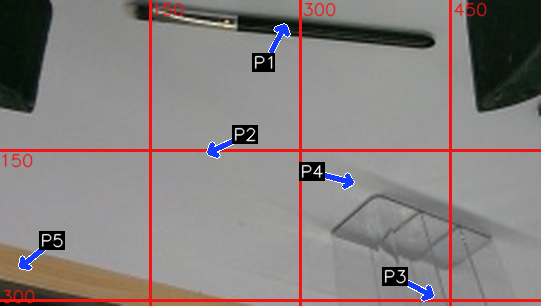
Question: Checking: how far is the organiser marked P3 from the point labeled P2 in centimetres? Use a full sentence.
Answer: distance from the organiser marked P3 to the point labeled P2 is roughly 16.5cm

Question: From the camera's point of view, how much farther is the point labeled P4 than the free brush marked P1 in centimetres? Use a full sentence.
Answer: From the viewpoint, the point labeled P4 is farther than the free brush marked P1 by approximately 9.6cm.

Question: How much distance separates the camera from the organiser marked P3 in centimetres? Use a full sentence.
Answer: The organiser marked P3 appears at a camera distance of 30.7cm.

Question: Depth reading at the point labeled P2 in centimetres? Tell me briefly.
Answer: The point labeled P2 sits 31.3cm from the camera.

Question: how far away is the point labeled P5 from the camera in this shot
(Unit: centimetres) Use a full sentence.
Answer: The distance between the lens and the point labeled P5 is 44.7cm.

